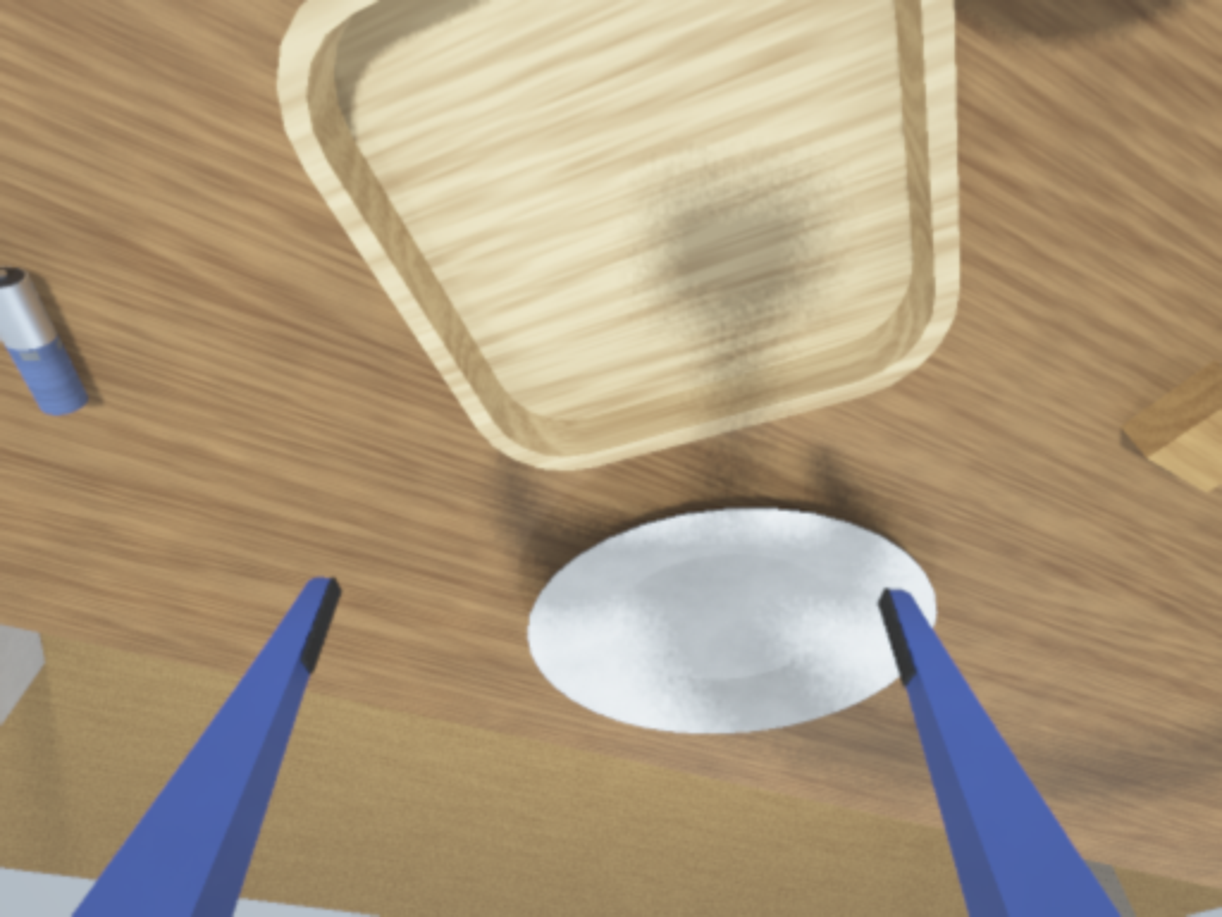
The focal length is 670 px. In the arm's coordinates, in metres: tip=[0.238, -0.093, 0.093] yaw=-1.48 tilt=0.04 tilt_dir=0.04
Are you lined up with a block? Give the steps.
Block: at (1185, 428)
Spot straight below the gripper: (614, 304)
Gap right in the image ≈ 0.198 m
Gap up in the image ≈ -0.035 m
Image right, in the arm's axes = (cos(yaw), sin(yaw)) = (cos(-1.48), sin(-1.48)) = (0.091, -0.996)
Image up, in the arm's axes = (-sin(yaw), cos(yaw)) = (0.996, 0.091)
Move = gap right · image right + gap up · image up = 0.198 · (0.091, -0.996) + (-0.035) · (0.996, 0.091) = (-0.017, -0.200) m
Goal = tip + move = (0.238, -0.093) + (-0.017, -0.200) = (0.221, -0.293) m
Length of the move = √((-0.017)² + (-0.200)²) = 0.201 m
Lined up (within 0.02 m)? 0.201 ≥ 0.02, so no
